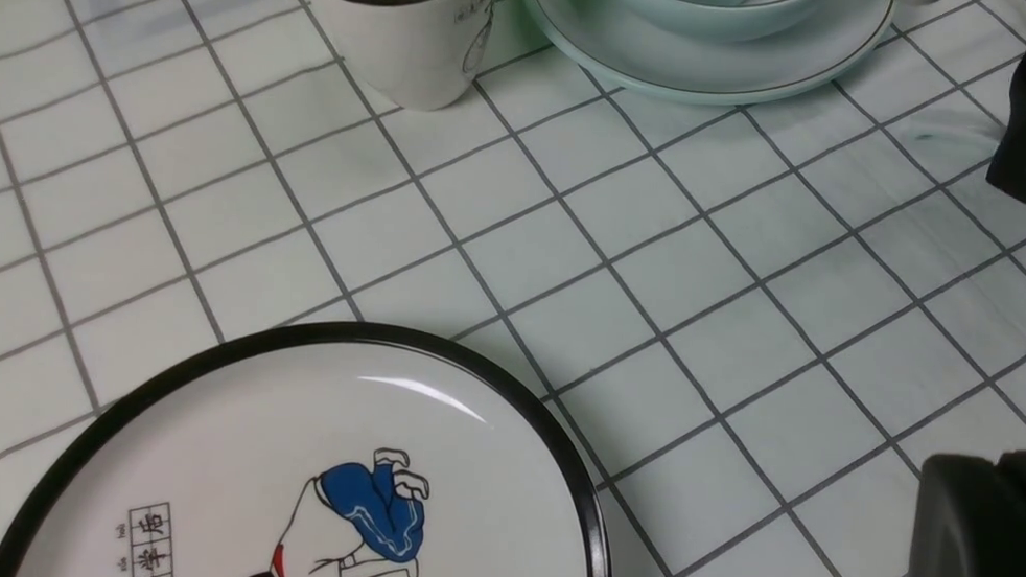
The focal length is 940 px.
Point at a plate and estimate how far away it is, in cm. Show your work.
Position in the image: (325, 494)
Endpoints: (37, 486), (591, 486)
Span in the image = 591 - 37 = 554 px
Real span ~ 17.7 cm
Distance = focal length * real span / span in the image = 940 * 17.7 / 554 = 30.0 cm
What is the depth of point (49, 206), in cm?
38.6
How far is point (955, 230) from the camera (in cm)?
39.7
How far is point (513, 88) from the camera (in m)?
0.429
